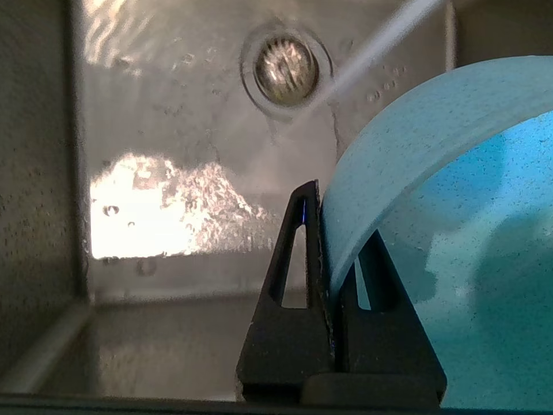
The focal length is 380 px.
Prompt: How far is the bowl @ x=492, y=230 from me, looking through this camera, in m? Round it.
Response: 0.14 m

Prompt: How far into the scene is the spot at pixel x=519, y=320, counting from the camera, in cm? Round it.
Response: 14 cm

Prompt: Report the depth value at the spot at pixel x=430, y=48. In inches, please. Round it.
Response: 18 in

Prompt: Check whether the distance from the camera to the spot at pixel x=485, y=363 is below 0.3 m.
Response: Yes

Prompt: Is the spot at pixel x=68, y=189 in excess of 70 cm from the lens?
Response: No

